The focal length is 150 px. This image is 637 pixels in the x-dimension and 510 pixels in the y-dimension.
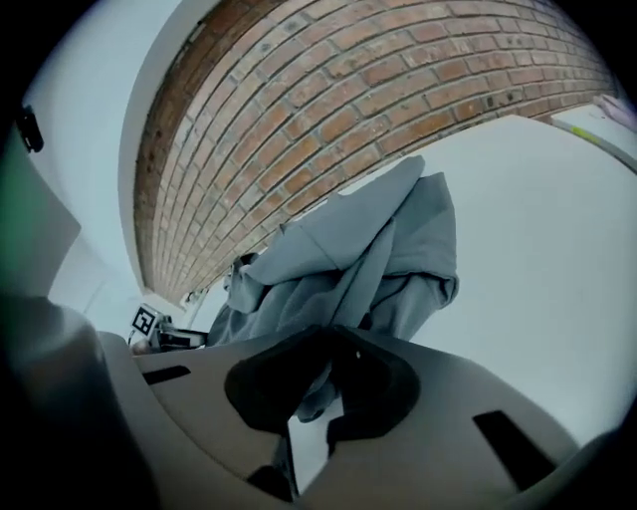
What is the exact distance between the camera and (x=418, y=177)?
189mm

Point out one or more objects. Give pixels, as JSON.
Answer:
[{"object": "cloth", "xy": [348, 270]}]

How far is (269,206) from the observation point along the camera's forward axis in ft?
1.65

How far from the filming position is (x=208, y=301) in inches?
28.24

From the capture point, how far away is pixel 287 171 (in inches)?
16.30

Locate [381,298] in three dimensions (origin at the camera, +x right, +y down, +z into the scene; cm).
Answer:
(5.1, 4.0, 13.1)

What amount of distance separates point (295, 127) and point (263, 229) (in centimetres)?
38.6

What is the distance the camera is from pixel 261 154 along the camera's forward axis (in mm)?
378

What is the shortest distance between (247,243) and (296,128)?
19.84 inches

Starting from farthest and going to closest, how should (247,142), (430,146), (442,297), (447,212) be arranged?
(247,142) → (430,146) → (447,212) → (442,297)

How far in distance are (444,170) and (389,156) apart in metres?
0.22

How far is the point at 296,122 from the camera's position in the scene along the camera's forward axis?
1.033 feet

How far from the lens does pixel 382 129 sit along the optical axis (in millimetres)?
313

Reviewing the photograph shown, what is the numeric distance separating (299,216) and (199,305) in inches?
43.14

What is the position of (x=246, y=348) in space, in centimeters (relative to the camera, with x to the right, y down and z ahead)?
(-4.1, 4.8, 6.5)

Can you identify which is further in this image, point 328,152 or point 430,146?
point 328,152

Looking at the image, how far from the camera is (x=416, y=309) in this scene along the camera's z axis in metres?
0.12

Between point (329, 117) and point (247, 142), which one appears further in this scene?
point (247, 142)
